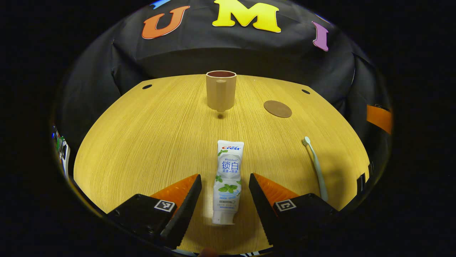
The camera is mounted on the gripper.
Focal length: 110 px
Depth to the table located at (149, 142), please. Reply in plain English.
Answer:
0.200 meters or so.
How wide is the cup, so I know how far to open the claw? Reply in plain English.
Answer:
Looks like 0.069 meters.
Figure out whether the coaster or the toothpaste is nearer the camera. Reply in plain English.
Answer:
The toothpaste, I think.
At what distance from the camera does the toothbrush appear? Reply in plain English.
Answer:
It's 0.172 meters away.
Distance between the cup located at (221, 90) and the table please
Reply in plain English.
Answer:
Approximately 0.197 meters.
